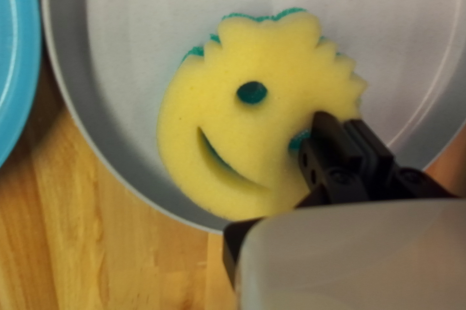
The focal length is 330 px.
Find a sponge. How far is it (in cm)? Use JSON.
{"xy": [260, 143], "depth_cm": 15.5}
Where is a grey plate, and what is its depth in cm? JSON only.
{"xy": [124, 70], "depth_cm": 17.6}
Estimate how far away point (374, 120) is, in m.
0.219
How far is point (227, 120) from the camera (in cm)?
15.2
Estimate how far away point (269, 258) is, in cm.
6.9
